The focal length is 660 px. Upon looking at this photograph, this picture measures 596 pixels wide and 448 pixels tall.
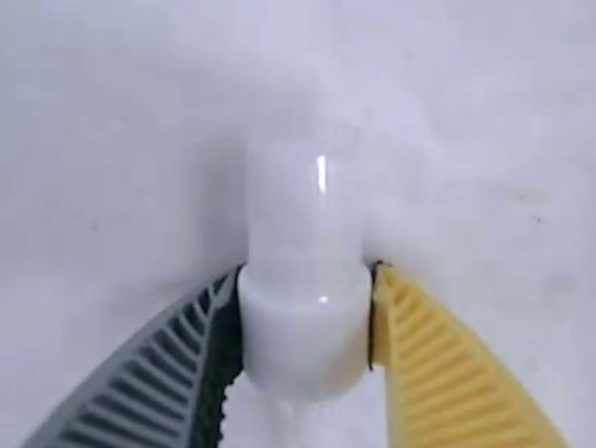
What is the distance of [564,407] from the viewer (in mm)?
147

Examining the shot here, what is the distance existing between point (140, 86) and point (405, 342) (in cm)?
6.8

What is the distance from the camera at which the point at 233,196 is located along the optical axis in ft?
0.44

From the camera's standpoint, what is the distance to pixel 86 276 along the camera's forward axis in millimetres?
142

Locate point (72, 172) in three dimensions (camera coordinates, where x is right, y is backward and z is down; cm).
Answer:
(-4.5, -13.3, -1.0)

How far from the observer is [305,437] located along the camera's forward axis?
0.15m

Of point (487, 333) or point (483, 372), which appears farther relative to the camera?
point (487, 333)

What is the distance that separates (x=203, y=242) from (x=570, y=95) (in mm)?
78

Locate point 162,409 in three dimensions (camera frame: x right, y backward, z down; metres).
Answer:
(-0.019, -0.093, 0.025)

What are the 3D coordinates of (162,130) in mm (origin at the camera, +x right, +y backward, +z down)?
(-26, -128, -18)

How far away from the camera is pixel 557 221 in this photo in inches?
5.13

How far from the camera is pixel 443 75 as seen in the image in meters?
0.12

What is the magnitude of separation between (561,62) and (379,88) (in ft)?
0.11

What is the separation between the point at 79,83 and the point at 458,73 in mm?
71

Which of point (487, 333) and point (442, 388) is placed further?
point (487, 333)

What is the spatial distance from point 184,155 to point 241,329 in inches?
1.43

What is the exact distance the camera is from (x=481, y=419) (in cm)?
8.9

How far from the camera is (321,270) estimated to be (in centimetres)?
10.7

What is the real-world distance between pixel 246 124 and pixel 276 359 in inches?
1.76

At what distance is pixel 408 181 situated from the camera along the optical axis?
0.424 feet

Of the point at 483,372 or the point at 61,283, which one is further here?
the point at 61,283
